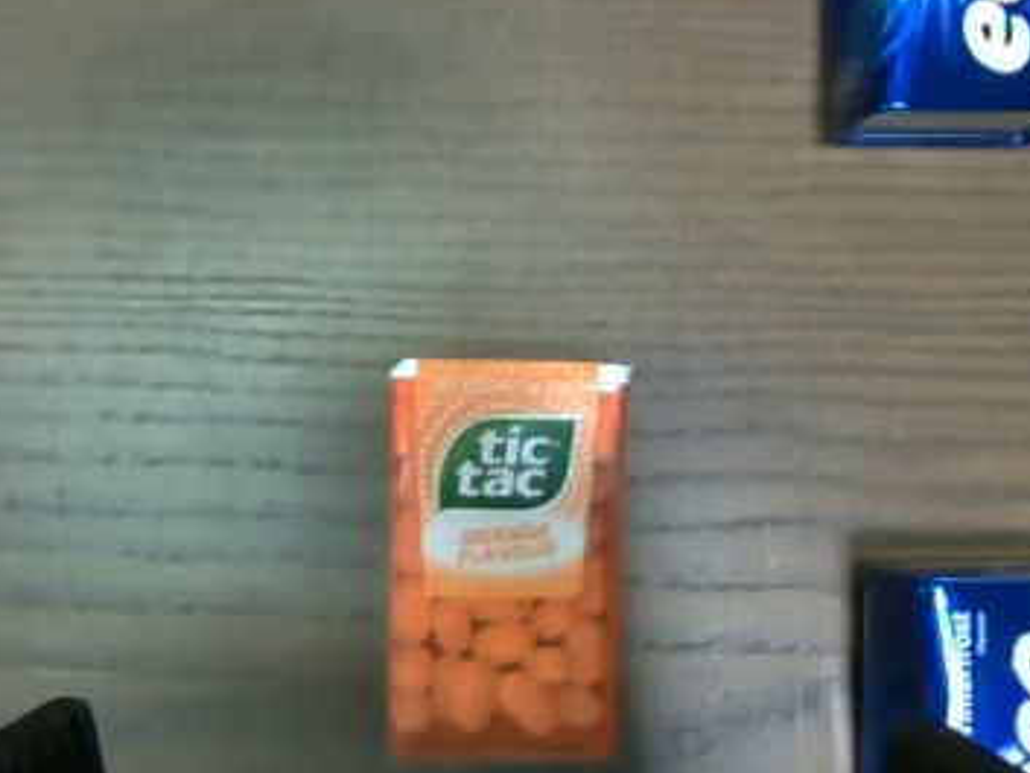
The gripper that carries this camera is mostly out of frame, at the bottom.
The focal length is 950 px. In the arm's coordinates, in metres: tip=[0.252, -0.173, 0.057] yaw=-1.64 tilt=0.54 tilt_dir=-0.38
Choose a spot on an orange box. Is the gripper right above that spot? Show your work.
Orange box: at (506, 611)
Where the gripper would land: (430, 653)
Gap right in the image ~ 0.012 m
Gap up in the image ~ 0.007 m
Image right, in the arm's axes = (cos(yaw), sin(yaw)) = (cos(-1.64), sin(-1.64)) = (-0.069, -0.998)
Image up, in the arm's axes = (-sin(yaw), cos(yaw)) = (0.998, -0.069)
Move = gap right * image right + gap up * image up = 0.012 * (-0.069, -0.998) + 0.007 * (0.998, -0.069) = (0.006, -0.012) m
Goal = tip + move = (0.252, -0.173) + (0.006, -0.012) = (0.258, -0.185) m
Distance to move = sqrt(0.006**2 + (-0.012)**2) = 0.013 m
Lined up (within 0.02 m)? 0.013 < 0.02, so yes
